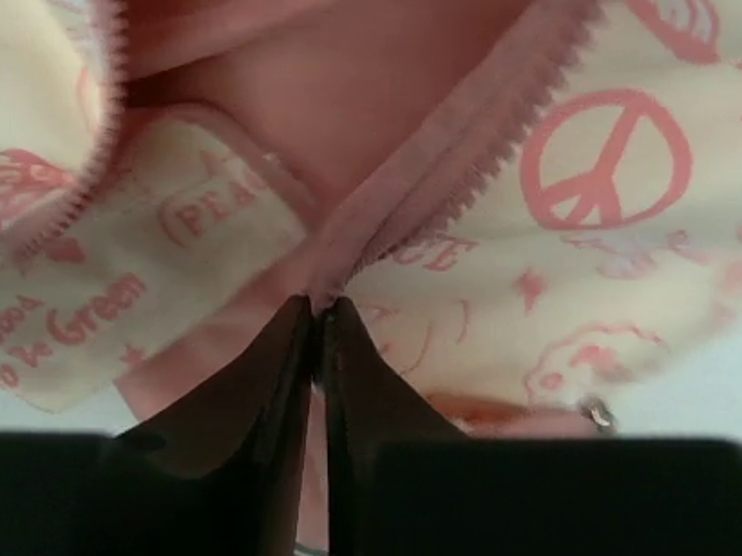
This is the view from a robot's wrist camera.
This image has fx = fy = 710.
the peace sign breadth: 2.2 in.
